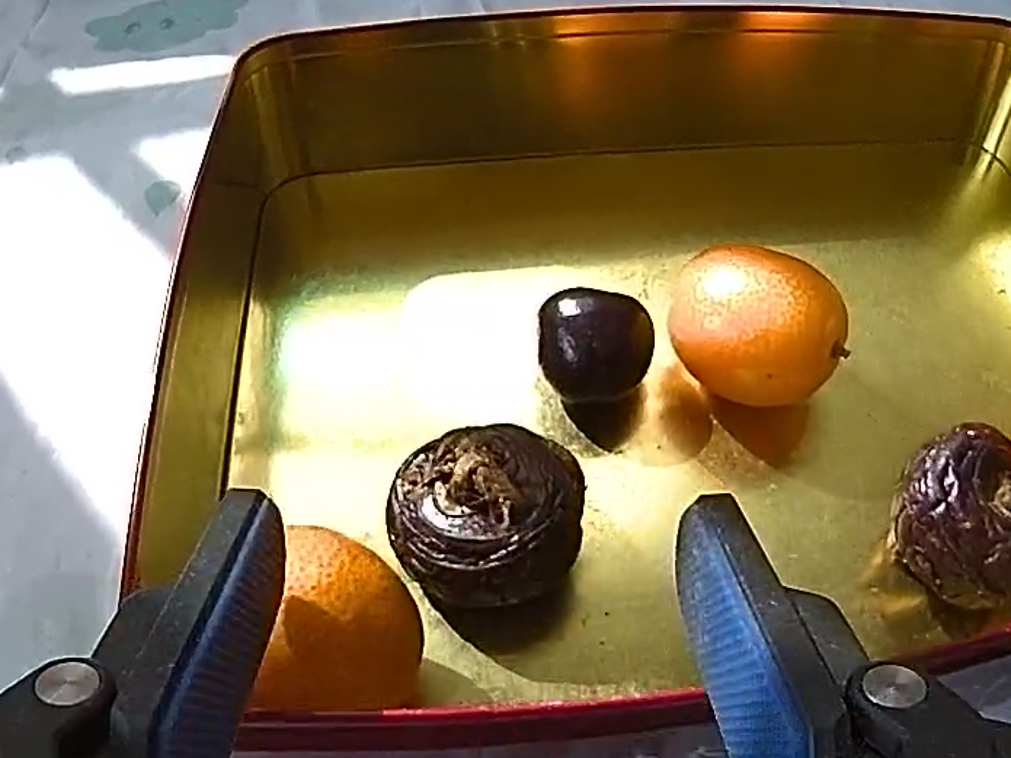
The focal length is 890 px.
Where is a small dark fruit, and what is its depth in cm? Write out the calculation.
Location: (597, 341)
Edge pixels: (537, 346), (655, 346)
Span in the image = 655 - 537 = 118 px
Real span ≈ 2.6 cm
Distance = focal length * real span / span in the image = 890 * 2.6 / 118 = 19.6 cm
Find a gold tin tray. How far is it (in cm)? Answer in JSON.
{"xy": [618, 108], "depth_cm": 25.3}
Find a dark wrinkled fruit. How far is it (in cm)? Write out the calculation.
Location: (488, 515)
Edge pixels: (431, 441), (555, 597)
Span in the image = sqrt((555 - 431)^2 + (597 - 441)^2) = 199 px
Real span ≈ 3.8 cm
Distance = focal length * real span / span in the image = 890 * 3.8 / 199 = 17.0 cm
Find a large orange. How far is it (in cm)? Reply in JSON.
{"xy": [335, 632], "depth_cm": 12.9}
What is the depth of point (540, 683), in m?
0.157
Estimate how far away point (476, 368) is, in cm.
21.1
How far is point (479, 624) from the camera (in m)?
0.165
